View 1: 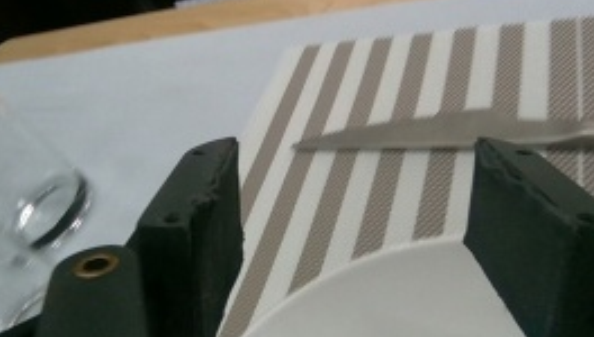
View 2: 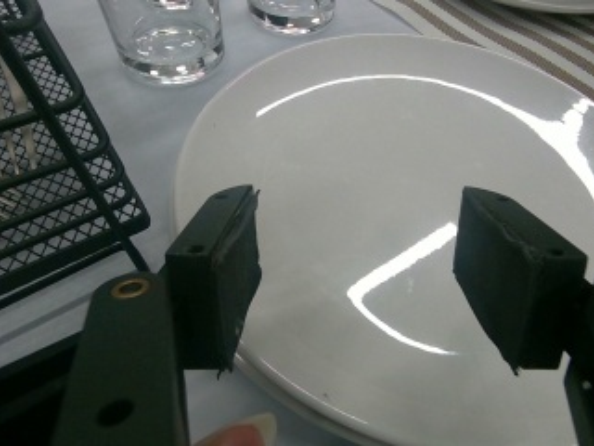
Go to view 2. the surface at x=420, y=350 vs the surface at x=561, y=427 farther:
The surface at x=420, y=350
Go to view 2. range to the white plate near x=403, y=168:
18cm
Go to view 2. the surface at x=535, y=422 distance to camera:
11cm
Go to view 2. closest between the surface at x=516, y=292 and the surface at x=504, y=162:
The surface at x=516, y=292
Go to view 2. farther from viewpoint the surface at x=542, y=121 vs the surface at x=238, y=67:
The surface at x=238, y=67
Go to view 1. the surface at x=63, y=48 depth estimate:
51cm
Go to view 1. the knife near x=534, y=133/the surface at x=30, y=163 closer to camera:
The knife near x=534, y=133
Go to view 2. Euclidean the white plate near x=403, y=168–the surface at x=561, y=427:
12cm
